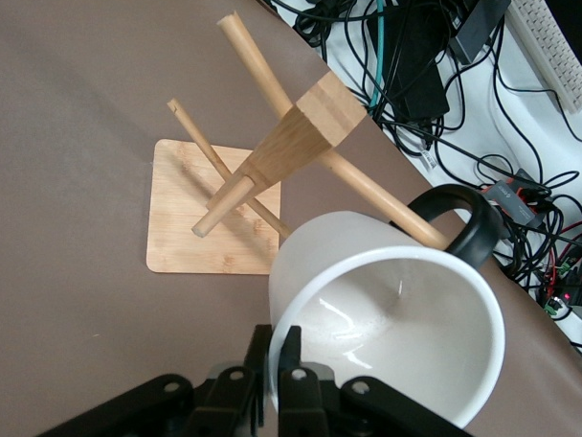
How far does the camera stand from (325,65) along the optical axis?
538mm

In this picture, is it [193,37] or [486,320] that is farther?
[193,37]

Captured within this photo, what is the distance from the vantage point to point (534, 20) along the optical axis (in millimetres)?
668

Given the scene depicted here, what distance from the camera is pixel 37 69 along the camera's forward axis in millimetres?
427

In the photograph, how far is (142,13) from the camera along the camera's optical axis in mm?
469

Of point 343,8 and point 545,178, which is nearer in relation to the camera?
point 343,8

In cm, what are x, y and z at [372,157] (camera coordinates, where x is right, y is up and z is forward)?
(12.3, 9.1, 55.5)

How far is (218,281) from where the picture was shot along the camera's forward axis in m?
0.469

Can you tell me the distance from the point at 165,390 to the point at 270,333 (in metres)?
0.054

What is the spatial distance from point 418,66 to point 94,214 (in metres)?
0.501

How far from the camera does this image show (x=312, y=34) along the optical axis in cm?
53.3

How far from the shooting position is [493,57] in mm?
675

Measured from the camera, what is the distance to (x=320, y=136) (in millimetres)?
159

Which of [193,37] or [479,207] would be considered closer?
[479,207]

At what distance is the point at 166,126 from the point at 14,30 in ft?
0.615

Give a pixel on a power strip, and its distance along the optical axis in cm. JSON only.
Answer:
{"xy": [480, 24], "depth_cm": 61.7}

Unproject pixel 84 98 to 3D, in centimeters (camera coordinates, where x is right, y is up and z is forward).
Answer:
(-24.3, 14.1, 43.9)

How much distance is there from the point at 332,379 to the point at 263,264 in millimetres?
359
